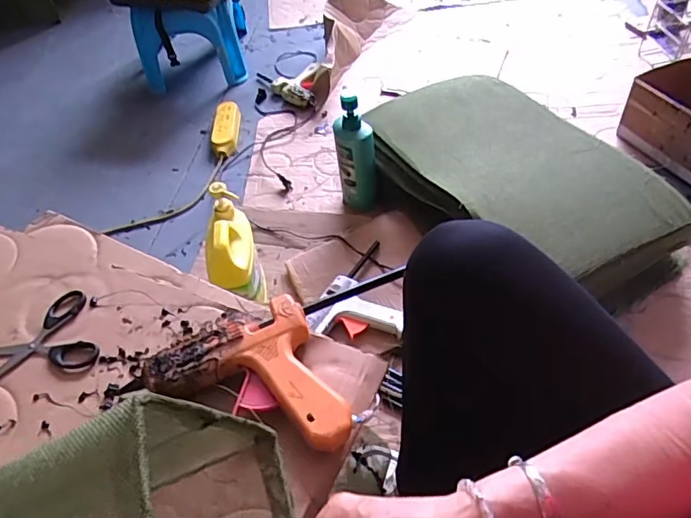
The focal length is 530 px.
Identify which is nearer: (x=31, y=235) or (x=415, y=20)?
(x=31, y=235)

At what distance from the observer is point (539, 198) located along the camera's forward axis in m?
0.917

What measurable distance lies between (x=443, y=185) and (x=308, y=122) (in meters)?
0.538

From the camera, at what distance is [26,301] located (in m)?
0.597

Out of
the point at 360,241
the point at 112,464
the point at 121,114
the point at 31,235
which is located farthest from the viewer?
the point at 121,114

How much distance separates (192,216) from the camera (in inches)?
45.80

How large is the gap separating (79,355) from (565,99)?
1.295m

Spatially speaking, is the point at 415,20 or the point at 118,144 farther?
the point at 415,20

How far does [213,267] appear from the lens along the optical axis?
811 mm

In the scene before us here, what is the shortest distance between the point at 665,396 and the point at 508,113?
0.803 metres

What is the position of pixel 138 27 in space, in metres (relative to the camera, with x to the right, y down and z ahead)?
(-0.557, -0.623, 1.429)

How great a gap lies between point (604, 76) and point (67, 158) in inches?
54.42

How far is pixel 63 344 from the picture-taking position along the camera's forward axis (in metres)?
0.552

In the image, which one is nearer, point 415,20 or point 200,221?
point 200,221

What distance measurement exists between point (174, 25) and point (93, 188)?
1.611 ft

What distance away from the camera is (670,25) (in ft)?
4.587

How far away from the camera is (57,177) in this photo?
1290 mm

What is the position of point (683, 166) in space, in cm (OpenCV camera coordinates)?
(68.6, -18.9, 108.1)

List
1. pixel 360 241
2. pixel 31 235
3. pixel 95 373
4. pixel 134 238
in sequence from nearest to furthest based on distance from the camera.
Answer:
pixel 95 373, pixel 31 235, pixel 360 241, pixel 134 238

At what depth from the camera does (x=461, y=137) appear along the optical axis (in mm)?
1039

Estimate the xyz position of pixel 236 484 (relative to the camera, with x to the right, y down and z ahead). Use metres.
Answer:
(-0.093, 0.193, 0.454)

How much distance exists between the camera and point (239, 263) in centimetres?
82.6

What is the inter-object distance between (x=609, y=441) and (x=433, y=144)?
0.765 m
